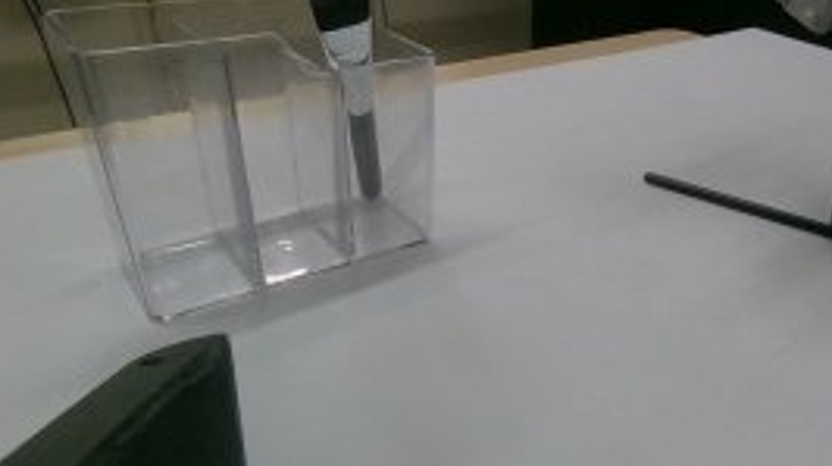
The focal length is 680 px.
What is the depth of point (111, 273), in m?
0.286
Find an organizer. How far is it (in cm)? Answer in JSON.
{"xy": [201, 82], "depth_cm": 22.2}
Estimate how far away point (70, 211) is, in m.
0.327
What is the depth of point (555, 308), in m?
0.282
